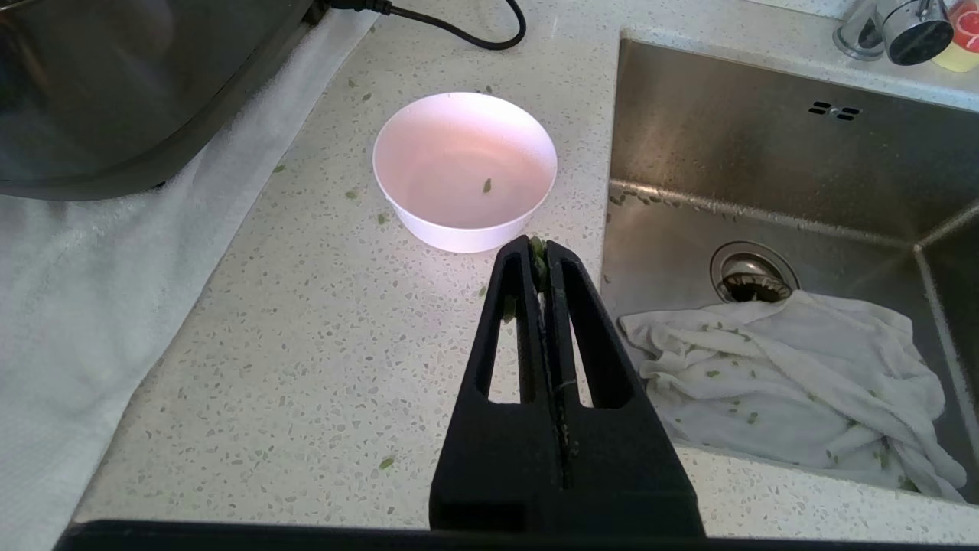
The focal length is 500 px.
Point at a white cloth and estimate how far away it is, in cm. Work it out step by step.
Location: (793, 383)
Endpoints: (635, 346), (942, 407)
Apparent size = √((942 - 635)² + (407 - 346)²) = 313 px
Physical size ≈ 36.0 cm
Depth = focal length · physical size / apparent size = 500 · 36.0 / 313 = 57.5 cm
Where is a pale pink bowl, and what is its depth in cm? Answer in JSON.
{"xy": [460, 138], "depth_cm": 37.2}
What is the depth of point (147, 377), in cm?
27.4
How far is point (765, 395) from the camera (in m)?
0.547
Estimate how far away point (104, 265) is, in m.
0.300
